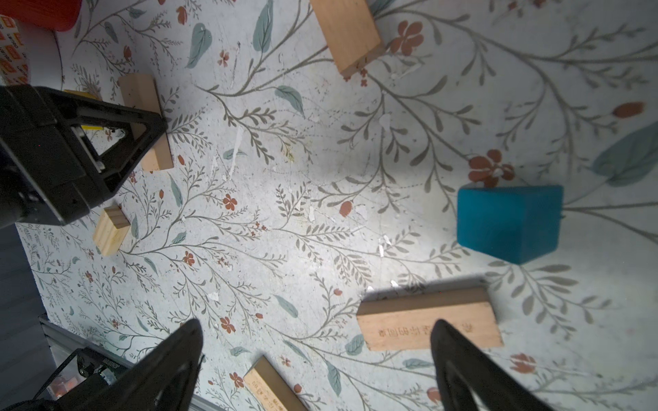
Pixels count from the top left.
pixel column 464, row 321 camera distance: 12.4 centimetres
distance camera to the teal block at column 509, row 222: 10.2 centimetres
pixel column 221, row 213 depth (from camera): 20.3 centimetres
pixel column 143, row 133 depth: 18.9 centimetres
measured distance the teal block at column 509, row 222 to pixel column 530, row 154: 3.4 centimetres
closer: pixel column 77, row 362 or pixel column 142, row 213: pixel column 142, row 213
